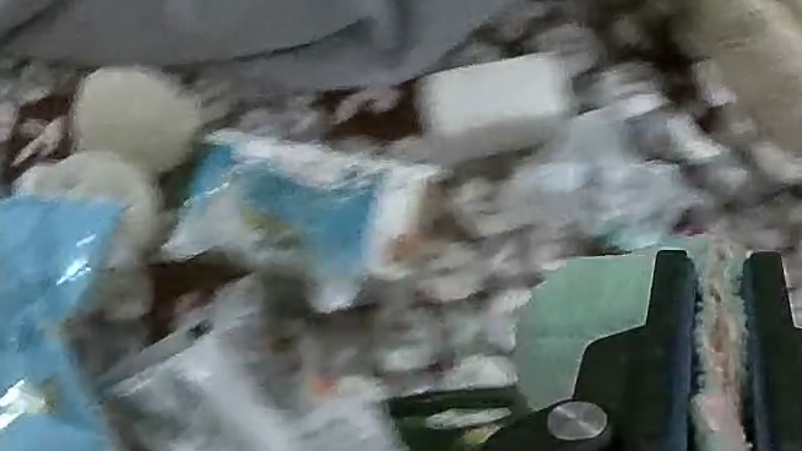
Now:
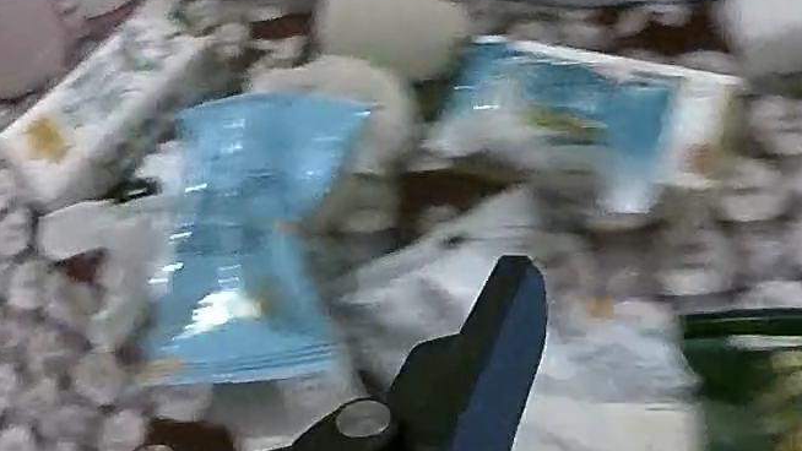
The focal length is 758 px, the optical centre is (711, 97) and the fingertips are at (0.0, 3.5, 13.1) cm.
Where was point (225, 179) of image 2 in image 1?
[4, 282]
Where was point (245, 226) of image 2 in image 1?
[25, 326]
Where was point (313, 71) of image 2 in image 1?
[72, 166]
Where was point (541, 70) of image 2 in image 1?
[258, 178]
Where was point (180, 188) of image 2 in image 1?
out of view
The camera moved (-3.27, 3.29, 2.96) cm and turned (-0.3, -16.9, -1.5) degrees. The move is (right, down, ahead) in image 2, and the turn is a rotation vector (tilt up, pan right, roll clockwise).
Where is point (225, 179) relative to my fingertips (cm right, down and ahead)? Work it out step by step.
Same point in image 1: (4, 282)
Lens distortion: too large to triangulate
Depth: about 21.7 cm
Right of the camera: about -16.5 cm
Down from the camera: about 2.8 cm
Offset = (right, down, depth) - fingertips = (-16.5, 2.8, 21.7) - (0.0, 3.5, 13.1) = (-16.5, -0.7, 8.6) cm
Between the fingers? no
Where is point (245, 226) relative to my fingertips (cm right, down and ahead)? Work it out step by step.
Same point in image 1: (25, 326)
Lens distortion: too large to triangulate
Depth: about 20.5 cm
Right of the camera: about -14.8 cm
Down from the camera: about 4.1 cm
Offset = (right, down, depth) - fingertips = (-14.8, 4.1, 20.5) - (0.0, 3.5, 13.1) = (-14.8, 0.6, 7.4) cm
Between the fingers? no
